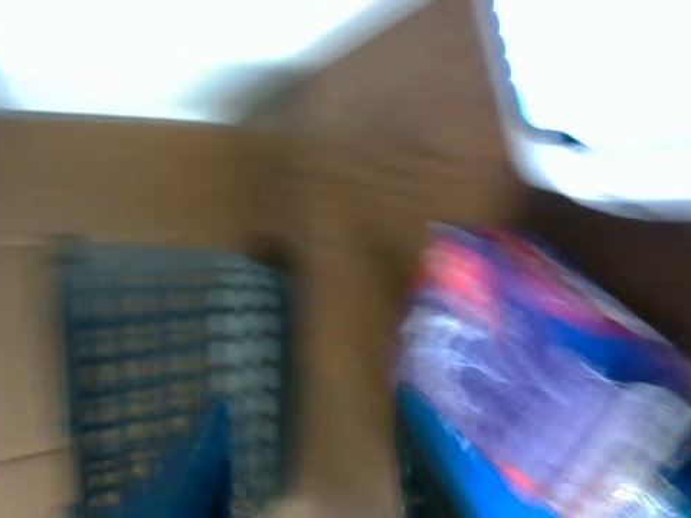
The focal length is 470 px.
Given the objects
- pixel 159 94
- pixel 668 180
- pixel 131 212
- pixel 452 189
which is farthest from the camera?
pixel 131 212

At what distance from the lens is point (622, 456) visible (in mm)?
221

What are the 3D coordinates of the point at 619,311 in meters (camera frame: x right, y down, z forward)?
(0.135, 0.026, 0.245)

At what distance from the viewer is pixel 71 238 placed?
811 mm

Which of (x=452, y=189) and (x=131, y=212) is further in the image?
(x=131, y=212)

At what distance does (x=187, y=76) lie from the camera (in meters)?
0.626

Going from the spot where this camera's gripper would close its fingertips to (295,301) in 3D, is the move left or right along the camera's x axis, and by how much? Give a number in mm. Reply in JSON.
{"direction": "left", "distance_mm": 54}

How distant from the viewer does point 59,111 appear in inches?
31.20

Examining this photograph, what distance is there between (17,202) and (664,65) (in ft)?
2.981

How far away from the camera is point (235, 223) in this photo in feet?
2.628

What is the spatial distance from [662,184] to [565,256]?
10.9 cm

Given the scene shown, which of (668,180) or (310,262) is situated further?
(310,262)

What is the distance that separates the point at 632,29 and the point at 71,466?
622 millimetres

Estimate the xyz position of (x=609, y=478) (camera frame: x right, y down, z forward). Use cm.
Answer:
(11.9, 10.0, 22.4)

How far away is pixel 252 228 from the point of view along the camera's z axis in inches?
28.27

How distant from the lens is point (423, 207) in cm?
36.9

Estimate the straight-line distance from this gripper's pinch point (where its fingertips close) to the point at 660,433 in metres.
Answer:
0.199

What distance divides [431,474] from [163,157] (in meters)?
0.907

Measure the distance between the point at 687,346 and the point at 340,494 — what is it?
15.99 inches

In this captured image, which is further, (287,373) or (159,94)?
(159,94)

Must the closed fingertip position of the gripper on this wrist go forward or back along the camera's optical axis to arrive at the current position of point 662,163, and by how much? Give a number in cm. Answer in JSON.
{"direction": "forward", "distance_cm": 6.9}

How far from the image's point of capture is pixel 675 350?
0.225m

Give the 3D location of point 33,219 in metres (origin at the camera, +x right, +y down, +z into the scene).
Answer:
(-0.560, -0.071, 0.784)

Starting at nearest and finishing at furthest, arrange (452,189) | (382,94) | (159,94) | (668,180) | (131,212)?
(668,180) < (452,189) < (382,94) < (159,94) < (131,212)

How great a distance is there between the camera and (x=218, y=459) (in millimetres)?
72

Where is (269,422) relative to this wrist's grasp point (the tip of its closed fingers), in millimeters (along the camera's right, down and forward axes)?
(-85, 168, 478)

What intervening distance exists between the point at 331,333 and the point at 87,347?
0.897ft
